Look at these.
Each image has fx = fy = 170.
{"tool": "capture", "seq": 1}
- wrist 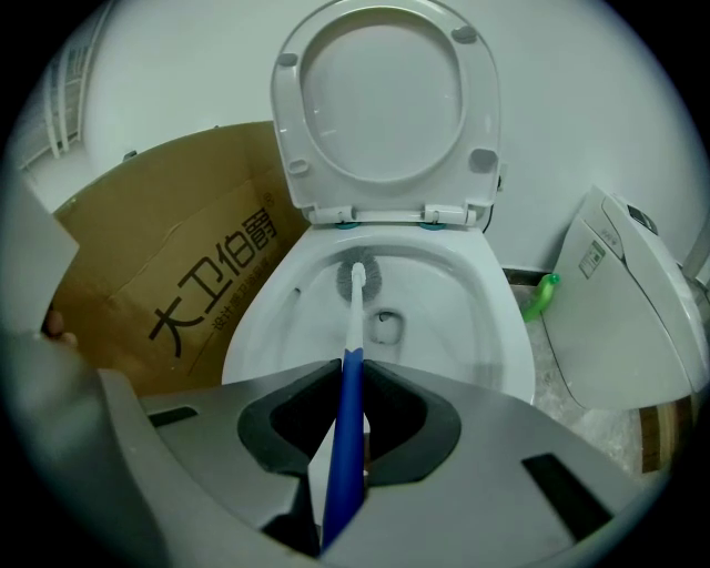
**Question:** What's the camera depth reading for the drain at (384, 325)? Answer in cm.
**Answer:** Roughly 44.1 centimeters.

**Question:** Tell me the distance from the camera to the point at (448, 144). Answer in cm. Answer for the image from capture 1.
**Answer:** Roughly 18.0 centimeters.

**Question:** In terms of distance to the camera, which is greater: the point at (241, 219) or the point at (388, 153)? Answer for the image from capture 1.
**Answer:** The point at (241, 219).

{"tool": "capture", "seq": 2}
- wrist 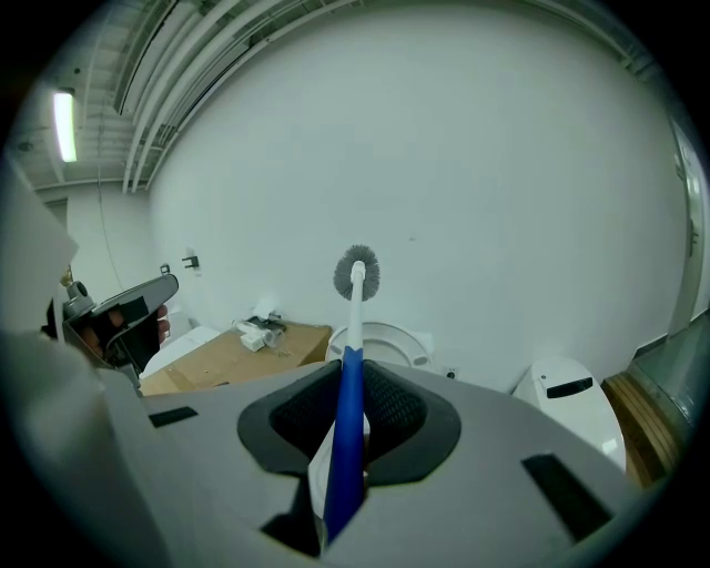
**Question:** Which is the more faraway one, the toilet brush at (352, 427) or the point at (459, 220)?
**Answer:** The point at (459, 220).

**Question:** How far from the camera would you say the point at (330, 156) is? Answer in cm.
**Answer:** Roughly 59.5 centimeters.

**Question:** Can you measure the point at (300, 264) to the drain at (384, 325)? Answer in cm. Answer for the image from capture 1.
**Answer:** Roughly 28.3 centimeters.

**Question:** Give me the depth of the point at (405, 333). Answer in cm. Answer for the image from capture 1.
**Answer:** Roughly 33.9 centimeters.

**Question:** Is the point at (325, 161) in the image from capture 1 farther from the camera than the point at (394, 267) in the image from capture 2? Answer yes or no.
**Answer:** No.

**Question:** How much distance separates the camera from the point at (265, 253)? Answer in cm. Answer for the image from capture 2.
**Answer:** Roughly 81.1 centimeters.

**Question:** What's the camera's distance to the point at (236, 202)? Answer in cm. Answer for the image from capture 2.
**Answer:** Roughly 80.5 centimeters.

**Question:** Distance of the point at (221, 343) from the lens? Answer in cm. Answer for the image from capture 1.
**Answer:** Roughly 25.0 centimeters.

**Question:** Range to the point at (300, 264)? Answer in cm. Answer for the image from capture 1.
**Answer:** Roughly 27.1 centimeters.

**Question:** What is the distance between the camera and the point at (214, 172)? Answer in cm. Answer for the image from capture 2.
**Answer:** Roughly 82.2 centimeters.

